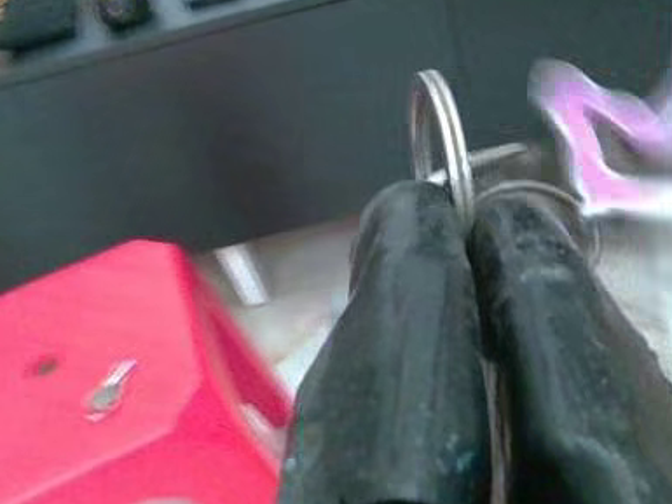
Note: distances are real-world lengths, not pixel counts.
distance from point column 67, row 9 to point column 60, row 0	3.3 cm
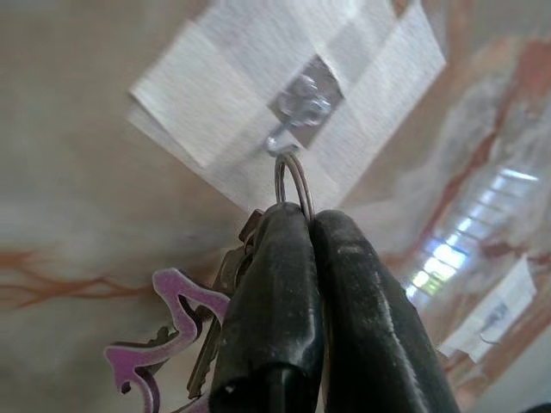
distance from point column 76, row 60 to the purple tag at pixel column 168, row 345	9.9 cm
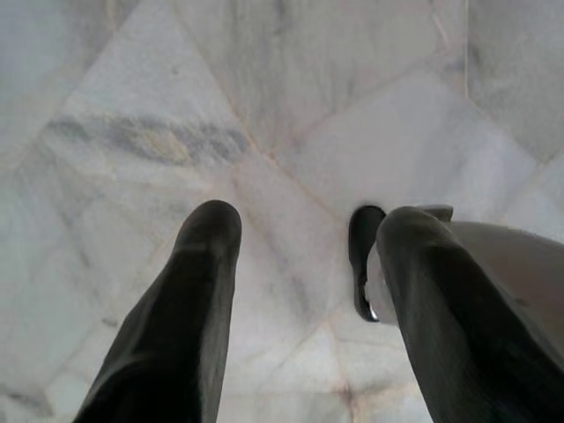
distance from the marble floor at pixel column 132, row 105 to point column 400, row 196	49.9 cm
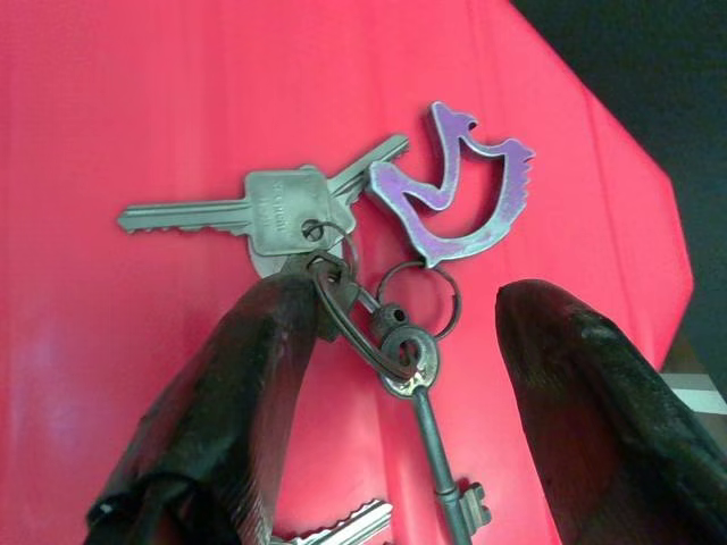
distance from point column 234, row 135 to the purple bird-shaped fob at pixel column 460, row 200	7.0 cm
